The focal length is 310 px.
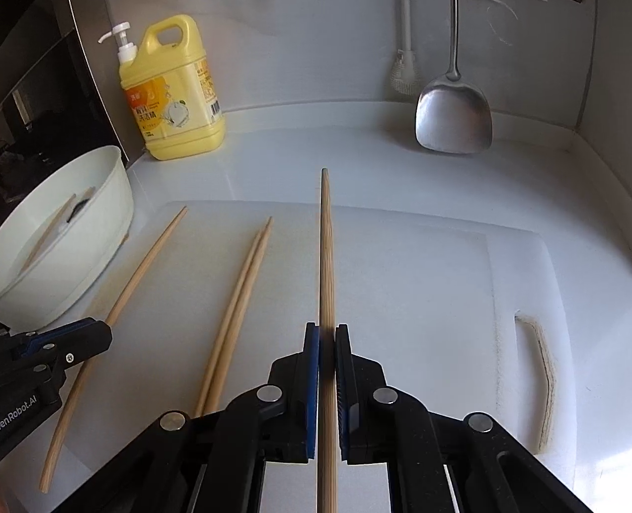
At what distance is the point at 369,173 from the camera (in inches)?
12.38

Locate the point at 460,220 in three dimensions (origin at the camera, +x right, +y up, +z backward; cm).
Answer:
(12.1, 3.1, -23.6)

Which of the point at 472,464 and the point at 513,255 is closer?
the point at 472,464

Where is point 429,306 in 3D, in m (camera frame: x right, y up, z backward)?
(0.073, -0.032, -0.186)

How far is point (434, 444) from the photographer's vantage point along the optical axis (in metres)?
0.054

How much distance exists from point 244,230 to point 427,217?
6.12 inches

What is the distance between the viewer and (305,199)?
29.5 cm

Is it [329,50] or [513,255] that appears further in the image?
[329,50]

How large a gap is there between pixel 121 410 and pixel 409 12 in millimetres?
481

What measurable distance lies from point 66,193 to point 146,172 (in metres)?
0.151

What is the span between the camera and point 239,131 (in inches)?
17.71

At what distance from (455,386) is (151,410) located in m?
0.186

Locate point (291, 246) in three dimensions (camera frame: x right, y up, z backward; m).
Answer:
(-0.019, 0.008, -0.239)

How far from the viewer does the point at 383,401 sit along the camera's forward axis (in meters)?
0.071

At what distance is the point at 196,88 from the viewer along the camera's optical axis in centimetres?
34.3

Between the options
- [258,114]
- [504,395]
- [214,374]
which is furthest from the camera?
[258,114]

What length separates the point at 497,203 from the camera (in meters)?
0.259

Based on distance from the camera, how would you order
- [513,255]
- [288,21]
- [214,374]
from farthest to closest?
[288,21]
[513,255]
[214,374]

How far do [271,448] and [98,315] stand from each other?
0.240 m

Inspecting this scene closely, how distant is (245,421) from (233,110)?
47.0cm

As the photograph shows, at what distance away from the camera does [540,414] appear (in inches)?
4.87

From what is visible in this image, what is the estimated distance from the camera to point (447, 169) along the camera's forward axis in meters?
0.307

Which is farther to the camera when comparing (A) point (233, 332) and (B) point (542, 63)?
(B) point (542, 63)
